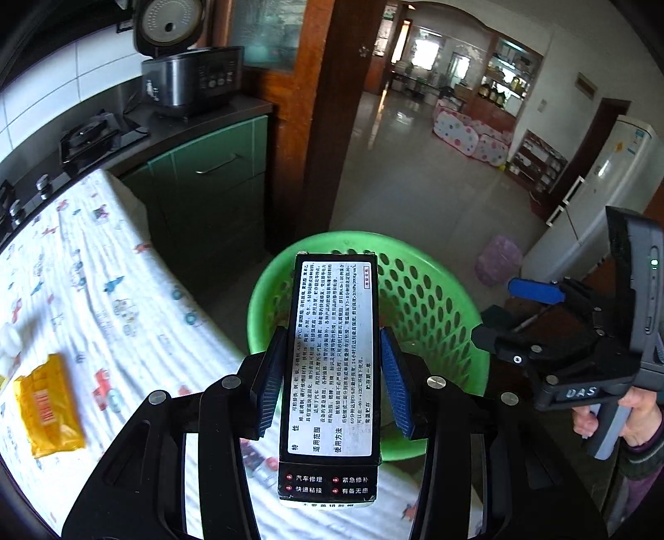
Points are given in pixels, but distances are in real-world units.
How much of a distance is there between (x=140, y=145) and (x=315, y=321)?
61.7 centimetres

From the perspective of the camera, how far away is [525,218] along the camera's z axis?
2.21 m

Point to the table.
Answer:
[104, 291]

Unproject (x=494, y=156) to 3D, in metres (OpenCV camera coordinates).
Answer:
(2.201, -1.539, 2.779)

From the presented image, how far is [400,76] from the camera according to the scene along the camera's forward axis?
4089 mm

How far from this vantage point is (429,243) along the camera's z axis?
5.082 feet

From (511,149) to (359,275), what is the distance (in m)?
4.09

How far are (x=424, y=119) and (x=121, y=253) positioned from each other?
4.47 meters

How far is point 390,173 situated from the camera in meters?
2.02

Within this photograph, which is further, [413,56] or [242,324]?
[413,56]

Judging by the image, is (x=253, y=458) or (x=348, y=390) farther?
(x=253, y=458)

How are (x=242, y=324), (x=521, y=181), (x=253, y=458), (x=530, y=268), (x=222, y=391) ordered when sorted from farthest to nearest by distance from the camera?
(x=521, y=181), (x=530, y=268), (x=242, y=324), (x=253, y=458), (x=222, y=391)

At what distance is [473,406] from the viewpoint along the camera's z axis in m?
0.07

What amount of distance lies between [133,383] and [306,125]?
0.75 meters

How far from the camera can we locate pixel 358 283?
0.13 m

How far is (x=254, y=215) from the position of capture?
92.0 centimetres

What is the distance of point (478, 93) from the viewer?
9.995 feet

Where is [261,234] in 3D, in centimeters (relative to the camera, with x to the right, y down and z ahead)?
(-30.2, -14.2, 103.3)

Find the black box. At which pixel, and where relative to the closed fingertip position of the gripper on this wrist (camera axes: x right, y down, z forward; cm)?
(332, 357), offset (0.0, 0.5, -2.1)
